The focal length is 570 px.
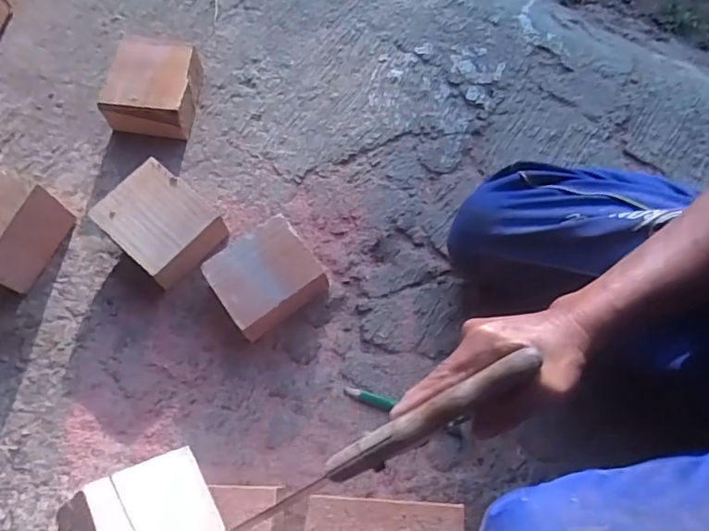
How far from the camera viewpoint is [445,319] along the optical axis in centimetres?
69.3

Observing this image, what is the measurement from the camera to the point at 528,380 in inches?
15.32

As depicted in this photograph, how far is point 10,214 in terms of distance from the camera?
648mm

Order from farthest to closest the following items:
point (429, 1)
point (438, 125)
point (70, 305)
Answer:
point (429, 1) → point (438, 125) → point (70, 305)

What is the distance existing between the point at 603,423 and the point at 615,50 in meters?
0.553

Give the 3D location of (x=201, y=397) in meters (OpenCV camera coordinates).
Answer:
(-0.182, 0.157, 0.676)

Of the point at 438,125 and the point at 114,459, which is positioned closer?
the point at 114,459

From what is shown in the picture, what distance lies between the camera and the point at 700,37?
956 mm

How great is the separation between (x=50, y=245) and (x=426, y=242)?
0.471 m

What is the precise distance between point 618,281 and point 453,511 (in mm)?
284

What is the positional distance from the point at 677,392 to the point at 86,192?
2.543ft

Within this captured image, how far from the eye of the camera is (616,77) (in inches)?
31.68

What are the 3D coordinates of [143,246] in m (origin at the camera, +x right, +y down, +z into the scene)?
(-0.250, -0.022, 0.673)

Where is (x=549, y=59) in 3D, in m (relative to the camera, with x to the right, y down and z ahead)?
(0.283, -0.299, 0.826)

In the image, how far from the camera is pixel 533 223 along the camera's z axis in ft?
1.905

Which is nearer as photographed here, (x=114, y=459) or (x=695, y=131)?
(x=114, y=459)

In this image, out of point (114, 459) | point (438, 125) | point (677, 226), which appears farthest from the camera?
point (438, 125)

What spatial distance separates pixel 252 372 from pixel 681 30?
898mm

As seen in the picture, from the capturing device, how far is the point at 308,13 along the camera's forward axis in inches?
34.20

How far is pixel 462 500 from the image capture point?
24.30 inches

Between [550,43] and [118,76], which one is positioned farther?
[550,43]

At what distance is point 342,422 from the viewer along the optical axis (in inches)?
25.80

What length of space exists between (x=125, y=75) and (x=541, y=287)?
59.8 cm
